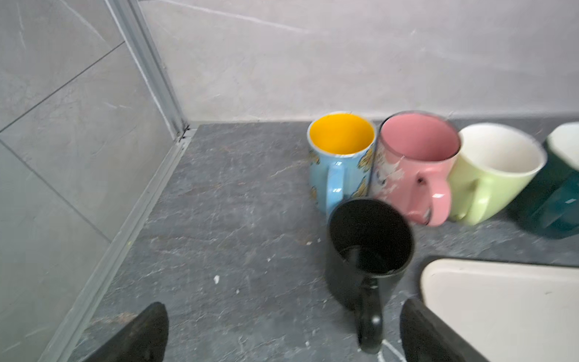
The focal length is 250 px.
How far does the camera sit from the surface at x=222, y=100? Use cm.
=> 55.4 cm, roughly.
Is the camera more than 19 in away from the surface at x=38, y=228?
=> no
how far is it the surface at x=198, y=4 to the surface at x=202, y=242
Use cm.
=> Roughly 38.4 cm.
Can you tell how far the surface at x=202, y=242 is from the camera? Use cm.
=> Close to 36.0 cm.
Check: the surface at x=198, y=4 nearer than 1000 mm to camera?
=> yes
